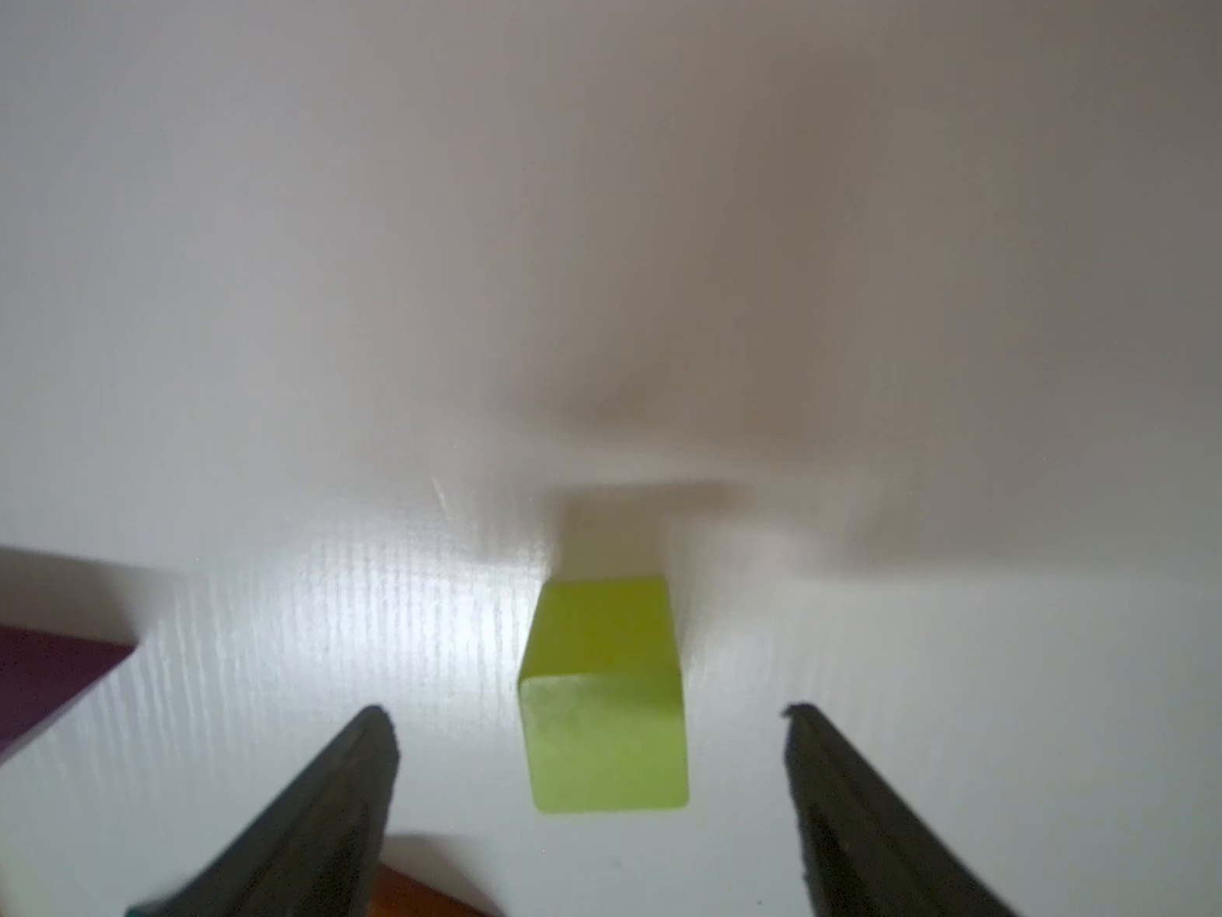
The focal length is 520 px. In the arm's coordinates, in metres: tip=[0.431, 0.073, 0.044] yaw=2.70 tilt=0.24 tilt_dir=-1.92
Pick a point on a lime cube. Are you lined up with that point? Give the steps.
Lime cube: pixel (605, 695)
Going straight down, the gripper lands at: (586, 729)
Gap right in the picture ≈ 0.003 m
Gap up in the picture ≈ 0.007 m
Picture right, in the arm's axes = (cos(yaw), sin(yaw)) = (cos(2.70), sin(2.70)) = (-0.904, 0.427)
Picture up, in the arm's axes = (-sin(yaw), cos(yaw)) = (-0.427, -0.904)
Move = gap right * picture right + gap up * picture up = 0.003 * (-0.904, 0.427) + 0.007 * (-0.427, -0.904) = (-0.006, -0.005) m
Target = tip + move = (0.431, 0.073) + (-0.006, -0.005) = (0.425, 0.068) m
Length of the move = sqrt((-0.006)^2 + (-0.005)^2) = 0.008 m
Lined up (within 0.02 m)? 0.008 < 0.02, so yes
